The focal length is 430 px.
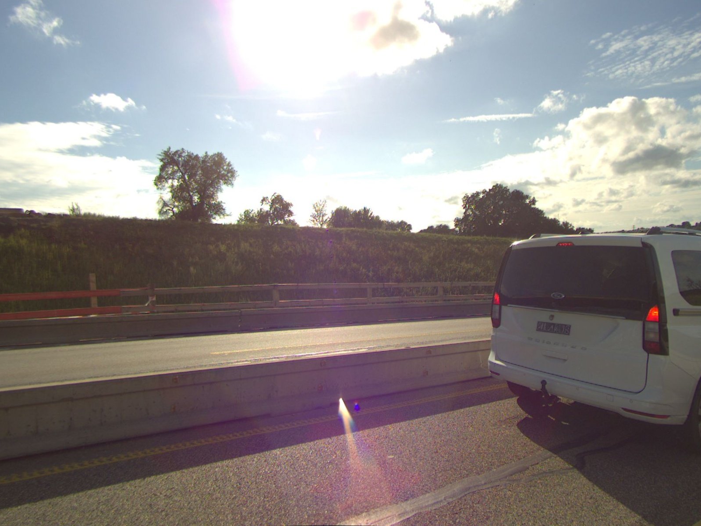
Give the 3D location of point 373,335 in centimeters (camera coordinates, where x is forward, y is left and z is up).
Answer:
(909, -47, -146)

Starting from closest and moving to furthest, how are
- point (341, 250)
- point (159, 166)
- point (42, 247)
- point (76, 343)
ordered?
point (76, 343)
point (42, 247)
point (341, 250)
point (159, 166)

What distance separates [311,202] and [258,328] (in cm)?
6500

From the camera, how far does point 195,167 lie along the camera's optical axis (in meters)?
63.4

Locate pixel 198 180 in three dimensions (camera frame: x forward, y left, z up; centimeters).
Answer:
(6550, 2343, 1215)

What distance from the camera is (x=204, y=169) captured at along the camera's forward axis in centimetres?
6148

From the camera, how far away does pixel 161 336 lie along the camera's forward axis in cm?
916

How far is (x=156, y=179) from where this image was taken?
65151 millimetres

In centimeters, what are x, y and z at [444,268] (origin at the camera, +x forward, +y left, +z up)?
(6012, -1290, -73)

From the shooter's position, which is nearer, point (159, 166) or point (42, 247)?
point (42, 247)

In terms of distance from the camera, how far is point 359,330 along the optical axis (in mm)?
10220

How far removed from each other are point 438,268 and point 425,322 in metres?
48.8

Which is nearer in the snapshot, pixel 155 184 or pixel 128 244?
pixel 128 244

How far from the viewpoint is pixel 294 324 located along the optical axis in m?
11.8

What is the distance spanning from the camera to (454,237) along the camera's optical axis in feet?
237

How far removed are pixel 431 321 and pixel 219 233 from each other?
4129cm

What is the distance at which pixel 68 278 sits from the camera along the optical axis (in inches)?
1375

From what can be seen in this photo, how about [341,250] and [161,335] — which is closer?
[161,335]

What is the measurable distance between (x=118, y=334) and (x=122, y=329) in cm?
14

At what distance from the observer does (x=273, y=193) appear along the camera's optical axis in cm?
6303

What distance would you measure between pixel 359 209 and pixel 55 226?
150ft

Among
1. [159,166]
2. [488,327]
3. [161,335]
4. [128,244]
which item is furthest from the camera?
[159,166]

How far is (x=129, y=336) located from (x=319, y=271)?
130 ft
